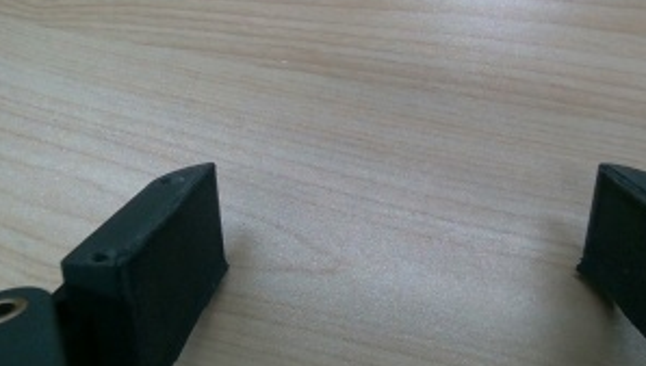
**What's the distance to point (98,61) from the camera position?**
138 millimetres

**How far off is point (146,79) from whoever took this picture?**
133 millimetres

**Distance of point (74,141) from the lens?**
126 millimetres

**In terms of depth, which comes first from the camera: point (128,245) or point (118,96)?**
point (128,245)

